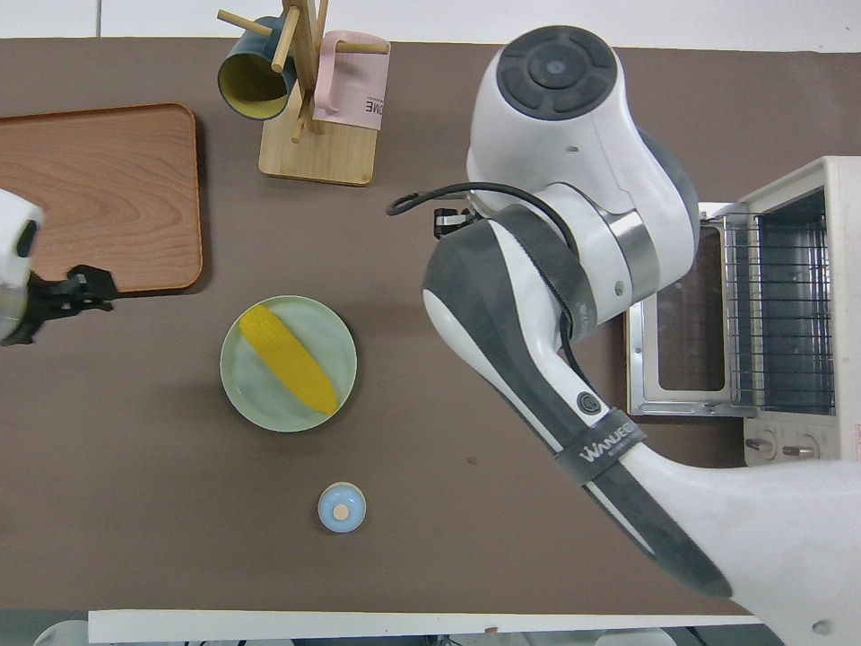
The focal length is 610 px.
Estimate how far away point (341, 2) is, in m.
0.89
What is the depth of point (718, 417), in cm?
83.3
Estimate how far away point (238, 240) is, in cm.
86.2
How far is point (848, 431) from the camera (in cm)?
64.4
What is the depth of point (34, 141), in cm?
87.2
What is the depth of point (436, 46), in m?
0.89
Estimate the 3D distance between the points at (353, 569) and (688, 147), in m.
0.75
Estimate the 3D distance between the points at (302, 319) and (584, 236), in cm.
52.6
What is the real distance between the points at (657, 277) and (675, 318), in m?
0.52
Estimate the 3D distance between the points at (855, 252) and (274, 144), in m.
0.71
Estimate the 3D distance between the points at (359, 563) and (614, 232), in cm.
60.2
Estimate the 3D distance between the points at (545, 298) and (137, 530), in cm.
67.3
